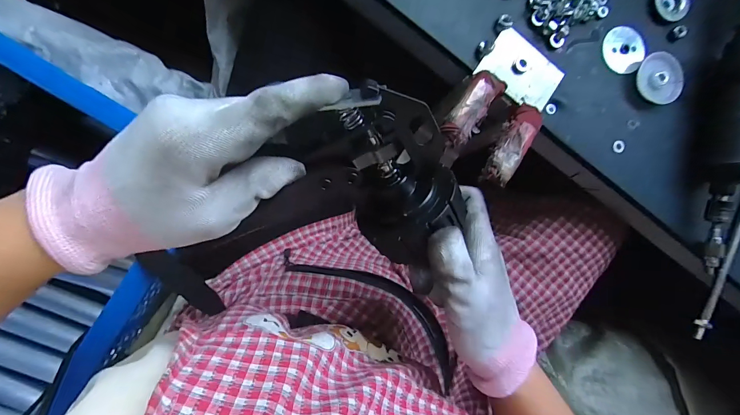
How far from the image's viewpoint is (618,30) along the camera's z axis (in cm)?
33.6

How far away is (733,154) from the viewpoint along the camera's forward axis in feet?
1.071

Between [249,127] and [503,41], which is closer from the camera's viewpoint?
[249,127]

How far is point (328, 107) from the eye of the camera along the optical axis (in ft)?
0.550

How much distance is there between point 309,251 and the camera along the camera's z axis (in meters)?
0.371

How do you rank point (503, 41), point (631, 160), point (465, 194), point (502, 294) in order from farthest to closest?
point (631, 160)
point (503, 41)
point (465, 194)
point (502, 294)

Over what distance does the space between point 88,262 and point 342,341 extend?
153 millimetres

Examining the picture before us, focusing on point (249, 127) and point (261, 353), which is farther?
point (261, 353)

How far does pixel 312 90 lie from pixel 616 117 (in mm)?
331

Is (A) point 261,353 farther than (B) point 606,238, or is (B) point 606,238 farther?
(B) point 606,238

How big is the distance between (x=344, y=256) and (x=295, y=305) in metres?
0.095

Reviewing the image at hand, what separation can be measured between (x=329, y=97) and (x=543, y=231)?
32.9cm

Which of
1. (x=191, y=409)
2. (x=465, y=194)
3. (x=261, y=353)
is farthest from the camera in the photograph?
(x=465, y=194)

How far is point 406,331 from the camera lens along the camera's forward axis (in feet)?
1.070

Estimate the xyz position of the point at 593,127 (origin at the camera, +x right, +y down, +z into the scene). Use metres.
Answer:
(0.221, -0.079, 0.329)

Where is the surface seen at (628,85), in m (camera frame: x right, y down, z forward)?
(0.265, -0.125, 0.340)

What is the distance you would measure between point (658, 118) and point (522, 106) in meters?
0.176

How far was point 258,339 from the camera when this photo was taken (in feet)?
0.641

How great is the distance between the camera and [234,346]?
188 millimetres

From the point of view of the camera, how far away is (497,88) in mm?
279

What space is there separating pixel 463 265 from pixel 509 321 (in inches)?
2.33

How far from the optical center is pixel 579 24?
325mm

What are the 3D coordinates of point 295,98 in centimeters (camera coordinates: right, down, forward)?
(-3.5, -5.1, 15.5)
